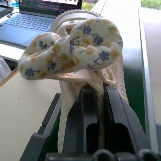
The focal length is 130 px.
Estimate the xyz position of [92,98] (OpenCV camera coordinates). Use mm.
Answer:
(7, 10, 71)

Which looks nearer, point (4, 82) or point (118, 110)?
point (118, 110)

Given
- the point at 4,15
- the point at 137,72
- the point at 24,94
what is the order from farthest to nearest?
the point at 4,15, the point at 24,94, the point at 137,72

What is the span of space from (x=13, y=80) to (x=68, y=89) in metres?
0.174

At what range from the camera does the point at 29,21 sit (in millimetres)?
523

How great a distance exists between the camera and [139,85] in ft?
0.446

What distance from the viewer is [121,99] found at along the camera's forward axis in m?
0.071

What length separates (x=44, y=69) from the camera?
0.067 m

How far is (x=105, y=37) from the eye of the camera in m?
0.065

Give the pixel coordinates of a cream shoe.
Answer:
[79, 44]

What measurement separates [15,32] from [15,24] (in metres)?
0.069

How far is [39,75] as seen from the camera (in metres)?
0.068

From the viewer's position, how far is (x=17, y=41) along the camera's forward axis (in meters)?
0.421

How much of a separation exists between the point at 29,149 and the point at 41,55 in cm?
5.4

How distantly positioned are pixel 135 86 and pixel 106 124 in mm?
81

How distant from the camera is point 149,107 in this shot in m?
0.120

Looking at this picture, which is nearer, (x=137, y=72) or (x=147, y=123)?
(x=147, y=123)

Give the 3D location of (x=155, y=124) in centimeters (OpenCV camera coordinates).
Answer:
(6.5, 3.8, 11.1)
